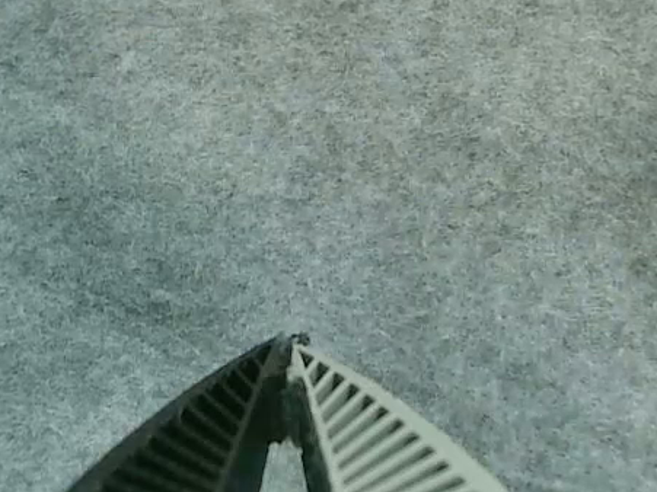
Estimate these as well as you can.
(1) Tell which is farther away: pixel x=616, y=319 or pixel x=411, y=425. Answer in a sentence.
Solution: Comparing how far pixel x=616, y=319 and pixel x=411, y=425 are from the camera, the farther is pixel x=616, y=319.
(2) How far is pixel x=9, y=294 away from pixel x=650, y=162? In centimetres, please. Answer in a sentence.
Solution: The actual distance between pixel x=9, y=294 and pixel x=650, y=162 is close to 21.5 cm.
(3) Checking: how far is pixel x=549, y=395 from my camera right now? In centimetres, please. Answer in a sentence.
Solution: Seen from the camera, pixel x=549, y=395 lies at a depth of 19.9 cm.
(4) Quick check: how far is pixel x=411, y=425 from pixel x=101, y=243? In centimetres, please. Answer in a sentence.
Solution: Taking depth into account, pixel x=411, y=425 and pixel x=101, y=243 are 13.6 cm apart.
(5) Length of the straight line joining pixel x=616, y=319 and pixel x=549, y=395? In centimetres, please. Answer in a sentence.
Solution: The segment joining pixel x=616, y=319 and pixel x=549, y=395 has a length of 3.4 cm.
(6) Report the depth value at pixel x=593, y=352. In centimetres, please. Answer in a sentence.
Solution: From the lens, pixel x=593, y=352 is about 20.5 cm away.
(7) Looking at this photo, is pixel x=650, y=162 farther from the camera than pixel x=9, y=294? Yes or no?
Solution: Yes
